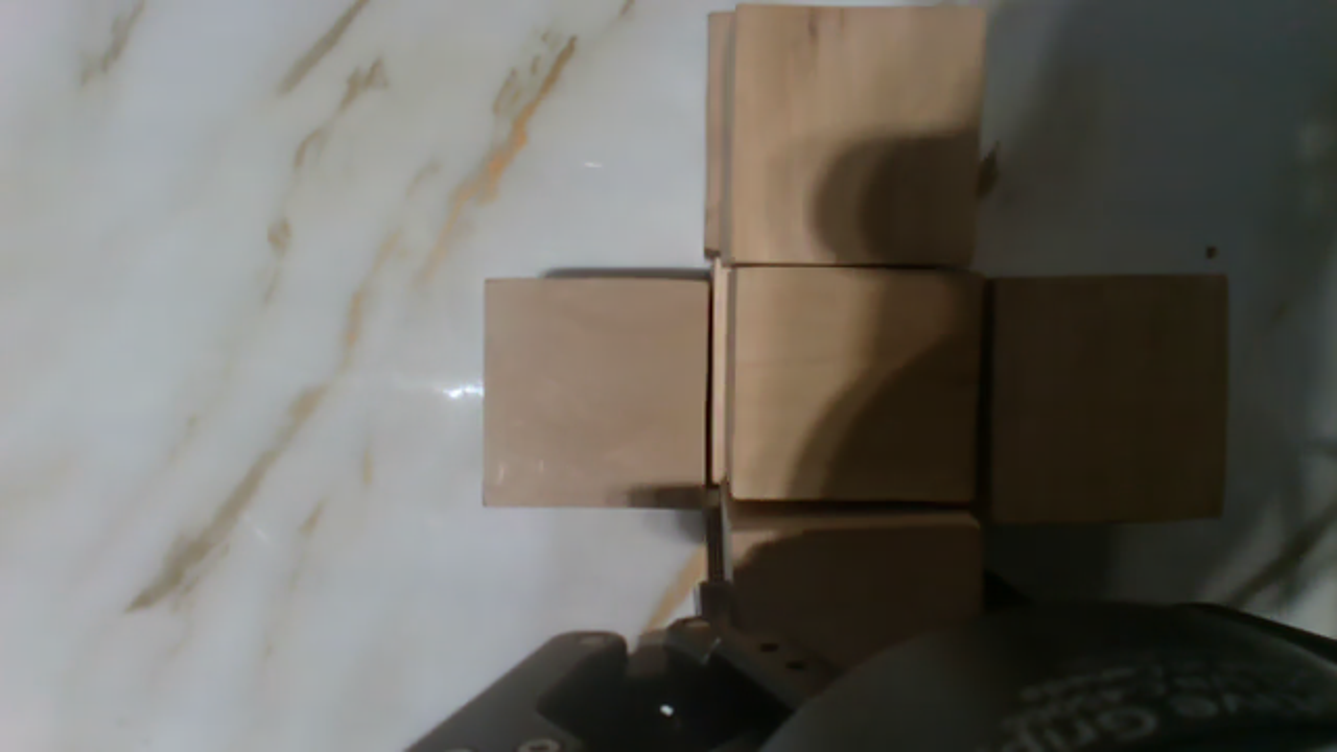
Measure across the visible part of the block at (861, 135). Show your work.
Actual size ≈ 4.9 cm
Endpoints: (731, 134), (979, 137)
Size in the image = √((979 − 731)² + (137 − 134)²) = 248 px
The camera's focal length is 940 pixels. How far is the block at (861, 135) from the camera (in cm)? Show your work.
Distance from the camera = focal length × actual size ÷ size in the image = 940 × 4.9 ÷ 248 = 18.6 cm
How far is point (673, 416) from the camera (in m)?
0.24
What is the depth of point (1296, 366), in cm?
29.8
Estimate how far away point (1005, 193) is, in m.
0.29
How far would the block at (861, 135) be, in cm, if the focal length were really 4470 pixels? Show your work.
Distance from the camera = focal length × actual size ÷ size in the image = 4470 × 4.9 ÷ 248 = 88.3 cm
